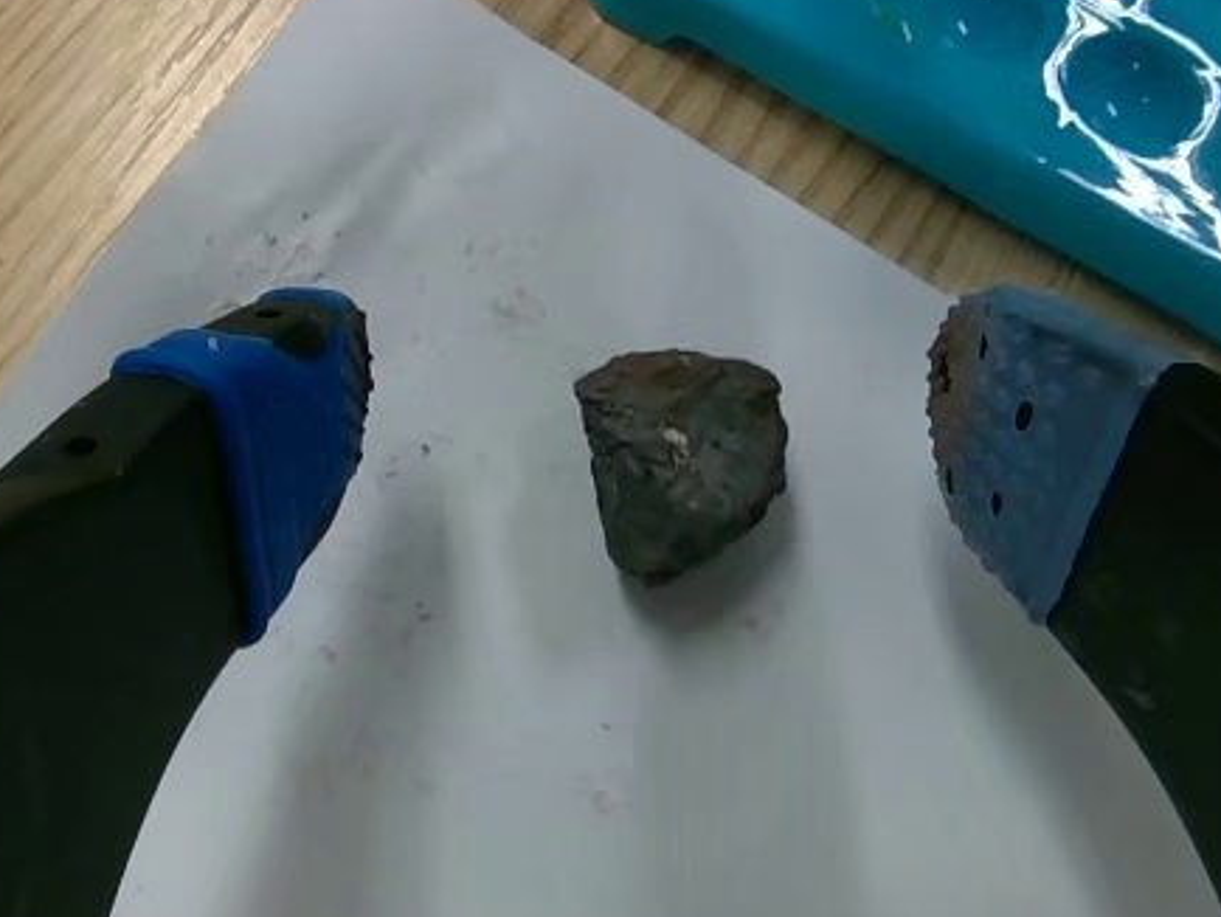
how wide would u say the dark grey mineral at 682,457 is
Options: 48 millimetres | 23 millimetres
23 millimetres
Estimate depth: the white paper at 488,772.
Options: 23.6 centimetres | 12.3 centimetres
12.3 centimetres
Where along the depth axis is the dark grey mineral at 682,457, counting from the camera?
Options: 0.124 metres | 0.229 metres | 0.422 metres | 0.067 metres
0.124 metres
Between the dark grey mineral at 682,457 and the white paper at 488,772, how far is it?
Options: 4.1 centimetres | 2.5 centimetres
4.1 centimetres
